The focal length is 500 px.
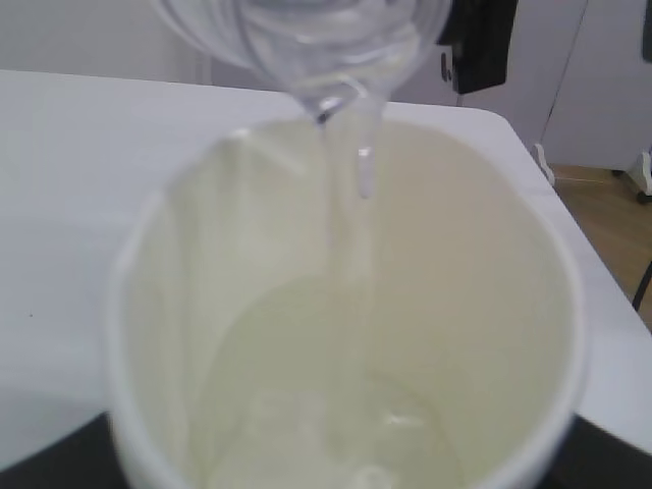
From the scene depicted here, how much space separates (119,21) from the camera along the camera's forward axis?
0.92 meters

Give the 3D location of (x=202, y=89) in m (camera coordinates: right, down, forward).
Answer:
(-0.121, -0.135, 0.491)

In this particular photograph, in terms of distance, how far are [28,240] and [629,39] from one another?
67.79 inches

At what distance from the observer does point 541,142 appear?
1.68 metres

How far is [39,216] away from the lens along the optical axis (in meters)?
0.29

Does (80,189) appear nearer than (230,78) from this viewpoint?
Yes

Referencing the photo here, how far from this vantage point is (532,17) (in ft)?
4.70

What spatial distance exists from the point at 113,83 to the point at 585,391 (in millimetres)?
466

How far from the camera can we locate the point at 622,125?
1.67 metres

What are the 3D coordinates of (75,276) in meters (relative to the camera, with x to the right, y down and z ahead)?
(-0.126, 0.025, 0.254)

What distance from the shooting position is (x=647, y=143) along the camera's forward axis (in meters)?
1.72

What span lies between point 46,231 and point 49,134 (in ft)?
0.45

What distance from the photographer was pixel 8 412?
0.617 ft

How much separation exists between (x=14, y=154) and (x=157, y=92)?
6.12 inches

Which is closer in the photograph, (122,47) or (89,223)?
(89,223)

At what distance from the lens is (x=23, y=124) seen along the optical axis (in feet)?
1.30

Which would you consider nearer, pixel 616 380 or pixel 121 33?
pixel 616 380
